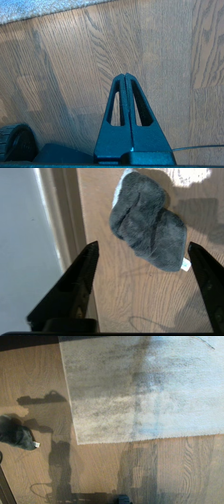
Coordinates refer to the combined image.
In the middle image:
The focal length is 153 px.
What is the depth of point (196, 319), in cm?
34.7
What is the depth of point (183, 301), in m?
0.33
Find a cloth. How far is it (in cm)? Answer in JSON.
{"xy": [147, 224], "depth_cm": 18.9}
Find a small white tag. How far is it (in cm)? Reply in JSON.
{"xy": [186, 264], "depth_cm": 28.2}
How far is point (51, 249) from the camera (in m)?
0.28
